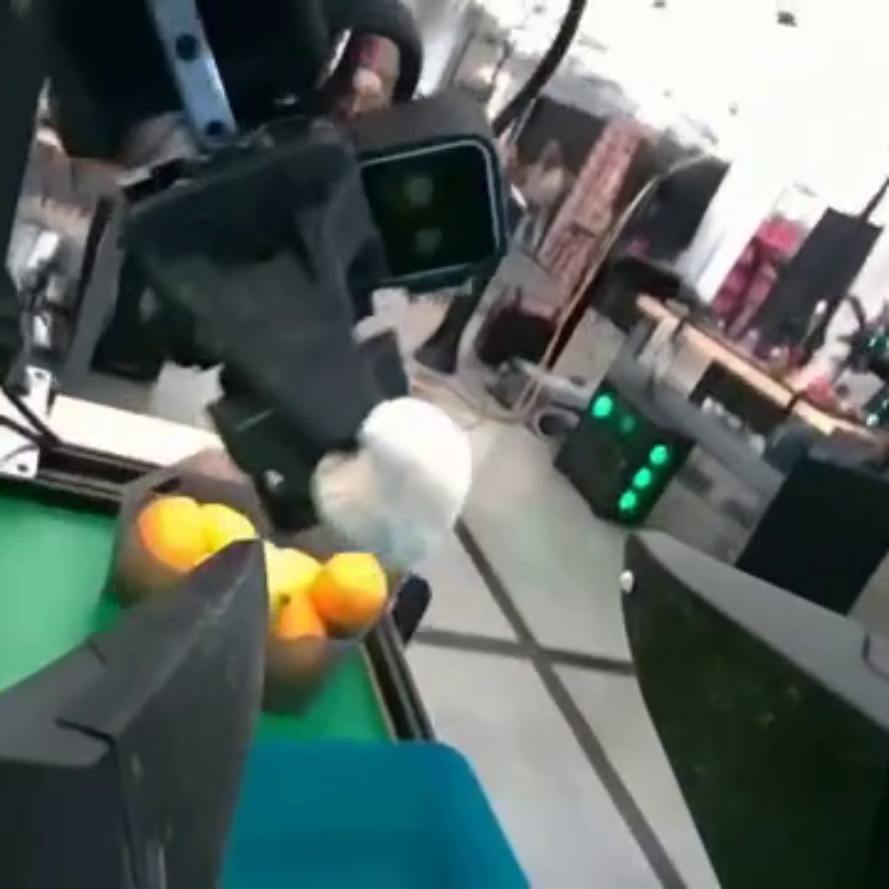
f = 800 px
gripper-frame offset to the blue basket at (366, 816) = 1 mm left, then 328 mm down, then 278 mm forward.
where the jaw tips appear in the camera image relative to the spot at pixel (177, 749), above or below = Above.
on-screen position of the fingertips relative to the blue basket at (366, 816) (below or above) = Above.
